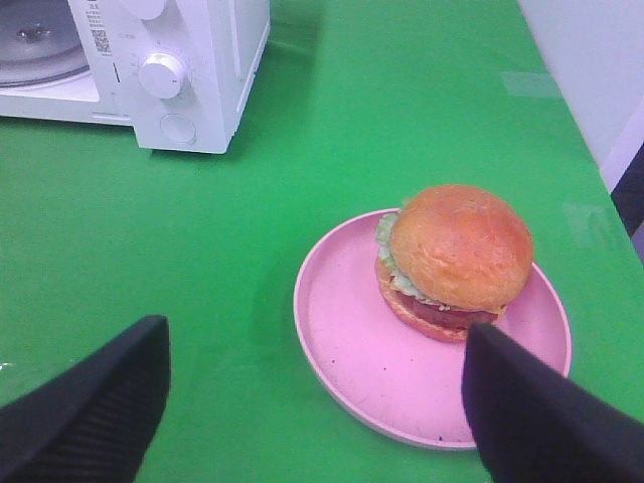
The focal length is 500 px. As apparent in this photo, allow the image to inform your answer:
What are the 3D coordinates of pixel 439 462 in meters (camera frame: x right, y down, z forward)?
(0.079, 0.163, 0.343)

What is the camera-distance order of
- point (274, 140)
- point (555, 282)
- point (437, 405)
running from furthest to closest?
1. point (274, 140)
2. point (555, 282)
3. point (437, 405)

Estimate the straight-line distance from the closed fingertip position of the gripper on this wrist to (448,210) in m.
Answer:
0.253

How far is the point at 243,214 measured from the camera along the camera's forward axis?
0.487 metres

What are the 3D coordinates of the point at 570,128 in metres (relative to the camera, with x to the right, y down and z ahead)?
(0.292, -0.110, 0.598)

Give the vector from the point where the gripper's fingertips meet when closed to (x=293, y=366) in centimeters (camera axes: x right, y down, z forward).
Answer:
(-2.2, 7.9, 26.4)

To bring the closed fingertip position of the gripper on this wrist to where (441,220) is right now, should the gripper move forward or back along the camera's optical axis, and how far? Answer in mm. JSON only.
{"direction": "forward", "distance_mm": 230}

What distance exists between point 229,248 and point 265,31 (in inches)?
13.56

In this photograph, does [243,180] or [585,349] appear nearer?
[585,349]

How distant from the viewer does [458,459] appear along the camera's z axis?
0.345 m

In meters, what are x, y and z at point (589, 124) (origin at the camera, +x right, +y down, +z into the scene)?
(0.315, -0.115, 0.599)

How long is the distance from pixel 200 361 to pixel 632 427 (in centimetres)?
34.6

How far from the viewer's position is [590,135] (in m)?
0.597

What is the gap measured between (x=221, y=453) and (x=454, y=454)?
0.158m

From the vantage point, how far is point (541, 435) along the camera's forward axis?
0.086 m

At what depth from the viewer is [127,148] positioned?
548 millimetres

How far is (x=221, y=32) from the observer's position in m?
0.457

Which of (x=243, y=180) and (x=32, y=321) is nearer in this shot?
(x=32, y=321)

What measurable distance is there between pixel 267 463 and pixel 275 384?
5.4cm

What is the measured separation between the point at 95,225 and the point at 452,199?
32.5 centimetres

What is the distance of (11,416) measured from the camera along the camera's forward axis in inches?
2.87

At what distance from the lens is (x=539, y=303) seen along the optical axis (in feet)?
1.343

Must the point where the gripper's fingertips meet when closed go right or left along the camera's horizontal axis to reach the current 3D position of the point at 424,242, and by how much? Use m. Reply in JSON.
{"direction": "right", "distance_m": 0.071}

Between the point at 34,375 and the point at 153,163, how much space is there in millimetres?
239

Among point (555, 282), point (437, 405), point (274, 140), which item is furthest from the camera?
point (274, 140)

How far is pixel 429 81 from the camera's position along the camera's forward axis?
655 mm
